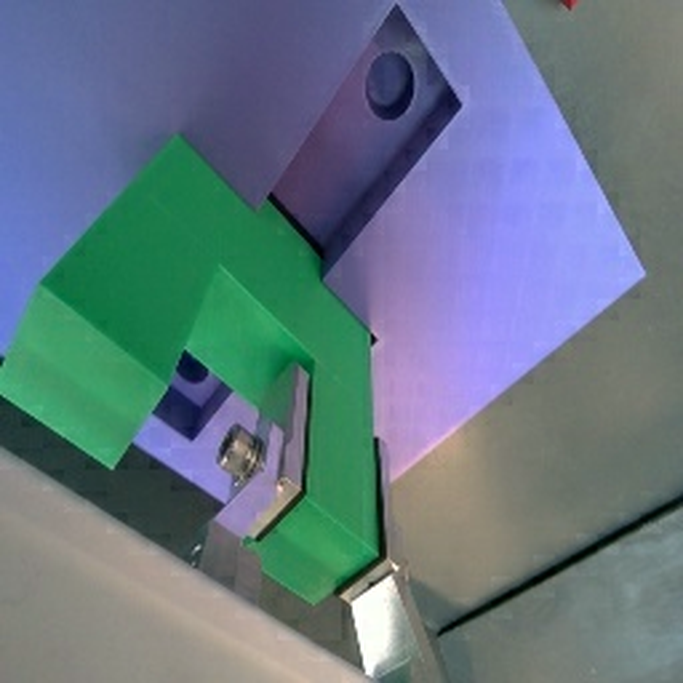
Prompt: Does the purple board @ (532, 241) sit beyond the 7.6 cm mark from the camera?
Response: Yes.

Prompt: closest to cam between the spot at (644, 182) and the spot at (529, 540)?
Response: The spot at (644, 182).

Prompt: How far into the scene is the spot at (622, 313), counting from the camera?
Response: ~25.0 cm.

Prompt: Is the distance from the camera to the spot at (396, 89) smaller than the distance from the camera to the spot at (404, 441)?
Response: Yes.

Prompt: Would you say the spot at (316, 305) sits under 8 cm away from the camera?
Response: No.

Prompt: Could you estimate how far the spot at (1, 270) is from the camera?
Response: ~17.7 cm.

